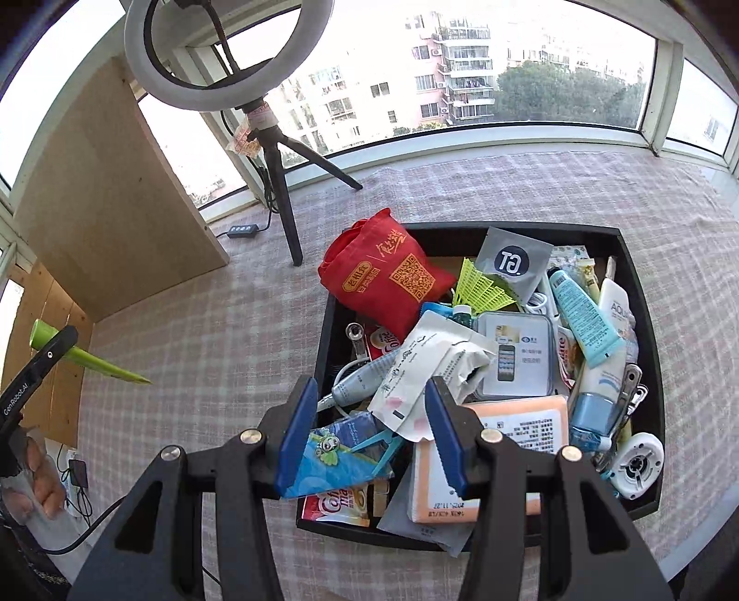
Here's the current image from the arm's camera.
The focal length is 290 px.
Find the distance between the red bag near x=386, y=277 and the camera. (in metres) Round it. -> Approximately 0.24 m.
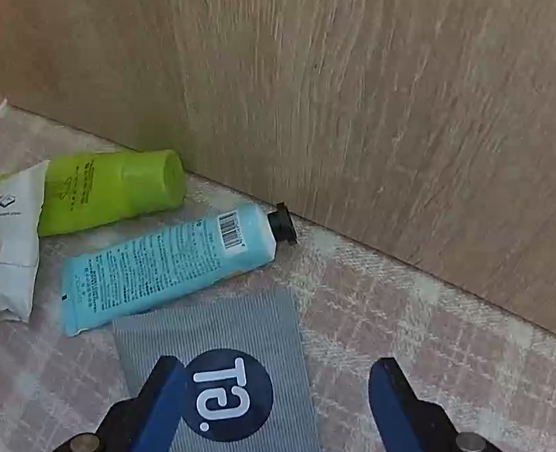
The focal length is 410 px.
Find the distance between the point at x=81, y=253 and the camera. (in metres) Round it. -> Approximately 0.16 m.
